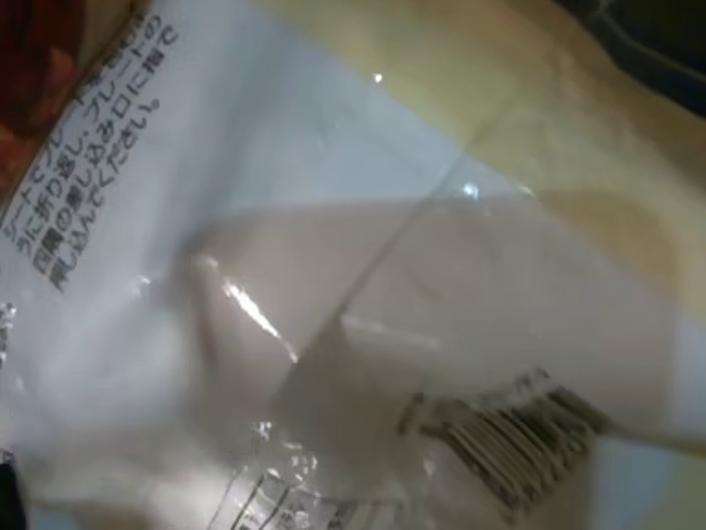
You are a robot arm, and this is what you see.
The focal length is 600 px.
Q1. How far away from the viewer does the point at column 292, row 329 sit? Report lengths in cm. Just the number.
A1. 7.2

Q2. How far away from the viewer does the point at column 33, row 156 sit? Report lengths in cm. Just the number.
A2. 6.9

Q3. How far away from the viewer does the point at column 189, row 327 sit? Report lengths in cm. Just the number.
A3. 7.2

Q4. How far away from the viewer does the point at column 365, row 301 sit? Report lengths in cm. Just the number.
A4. 7.1

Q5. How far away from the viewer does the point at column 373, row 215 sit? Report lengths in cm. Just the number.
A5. 6.9

